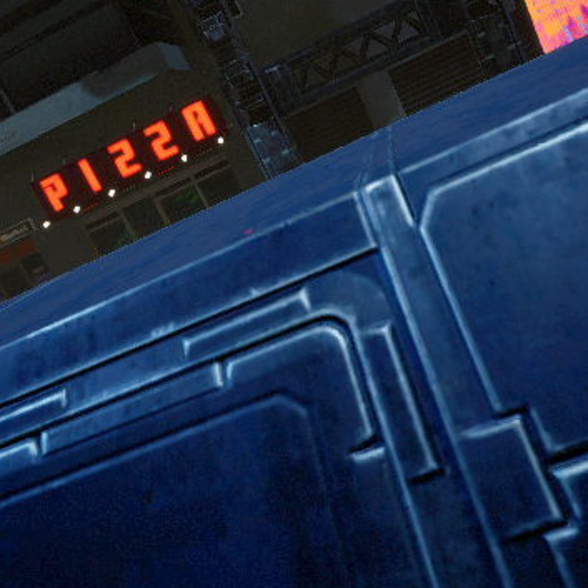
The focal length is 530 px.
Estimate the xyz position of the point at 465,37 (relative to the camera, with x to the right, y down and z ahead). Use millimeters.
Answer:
(3730, -5578, 10614)

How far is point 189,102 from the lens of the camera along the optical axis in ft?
39.6

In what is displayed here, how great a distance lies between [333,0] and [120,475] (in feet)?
39.3

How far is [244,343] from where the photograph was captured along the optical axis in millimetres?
749

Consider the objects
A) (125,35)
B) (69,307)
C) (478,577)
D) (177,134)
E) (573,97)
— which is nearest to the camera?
(478,577)

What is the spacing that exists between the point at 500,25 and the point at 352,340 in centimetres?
985

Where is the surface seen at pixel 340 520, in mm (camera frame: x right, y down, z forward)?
(57, 252, 647)

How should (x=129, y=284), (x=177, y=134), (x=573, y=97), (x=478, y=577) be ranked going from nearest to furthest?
(x=478, y=577) < (x=573, y=97) < (x=129, y=284) < (x=177, y=134)

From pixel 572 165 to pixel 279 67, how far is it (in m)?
9.95

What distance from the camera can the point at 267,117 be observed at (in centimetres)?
1069

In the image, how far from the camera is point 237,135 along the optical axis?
12.2m

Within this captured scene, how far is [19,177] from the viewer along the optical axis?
44.2 feet

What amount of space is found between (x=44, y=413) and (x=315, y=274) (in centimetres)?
46

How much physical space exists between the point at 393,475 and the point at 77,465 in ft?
1.47

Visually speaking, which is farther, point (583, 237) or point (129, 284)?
point (129, 284)

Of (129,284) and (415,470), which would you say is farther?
(129,284)

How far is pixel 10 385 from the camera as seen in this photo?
0.90 m

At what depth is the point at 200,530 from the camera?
714 millimetres

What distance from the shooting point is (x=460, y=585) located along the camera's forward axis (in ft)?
1.91

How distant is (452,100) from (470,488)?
126 centimetres

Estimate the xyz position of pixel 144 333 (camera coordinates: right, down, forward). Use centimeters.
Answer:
(-21, 5, 82)

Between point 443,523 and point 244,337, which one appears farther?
point 244,337

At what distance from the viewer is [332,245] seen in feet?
2.39
